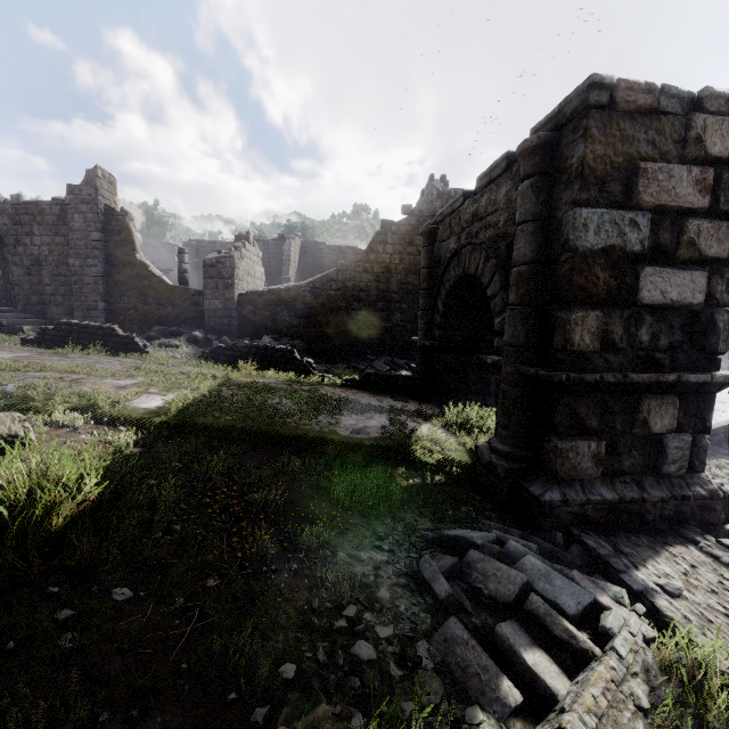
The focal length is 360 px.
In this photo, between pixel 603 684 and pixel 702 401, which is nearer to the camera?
pixel 603 684

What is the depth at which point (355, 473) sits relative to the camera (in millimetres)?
5777

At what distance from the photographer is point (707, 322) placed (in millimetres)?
5262

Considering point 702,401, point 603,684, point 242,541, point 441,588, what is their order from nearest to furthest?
1. point 603,684
2. point 441,588
3. point 242,541
4. point 702,401

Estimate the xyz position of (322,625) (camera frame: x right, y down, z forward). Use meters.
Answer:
(-0.36, 2.28, 3.18)

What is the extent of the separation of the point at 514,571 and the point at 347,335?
1300 cm

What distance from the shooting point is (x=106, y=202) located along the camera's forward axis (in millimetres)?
15547

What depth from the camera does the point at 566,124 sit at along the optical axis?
5039 mm

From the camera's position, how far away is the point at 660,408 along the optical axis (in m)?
5.26

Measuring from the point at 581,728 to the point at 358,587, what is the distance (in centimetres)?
198

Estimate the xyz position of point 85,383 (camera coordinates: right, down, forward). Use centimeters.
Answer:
(-555, 37, 727)

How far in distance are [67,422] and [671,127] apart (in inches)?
375

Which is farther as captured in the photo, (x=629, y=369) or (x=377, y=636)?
(x=629, y=369)

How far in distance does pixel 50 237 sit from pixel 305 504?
17.9 meters

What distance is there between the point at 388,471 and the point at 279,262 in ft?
106

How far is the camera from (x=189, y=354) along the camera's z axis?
12.3 meters

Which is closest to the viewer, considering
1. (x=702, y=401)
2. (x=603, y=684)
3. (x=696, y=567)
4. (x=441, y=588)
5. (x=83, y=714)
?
(x=83, y=714)

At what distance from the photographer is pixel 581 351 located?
16.6ft

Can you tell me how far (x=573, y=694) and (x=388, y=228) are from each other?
15.4 meters

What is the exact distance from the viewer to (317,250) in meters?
34.8

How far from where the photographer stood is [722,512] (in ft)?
18.0

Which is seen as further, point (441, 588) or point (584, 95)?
point (584, 95)

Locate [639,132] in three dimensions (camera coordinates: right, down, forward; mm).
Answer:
(3588, -3023, 4754)
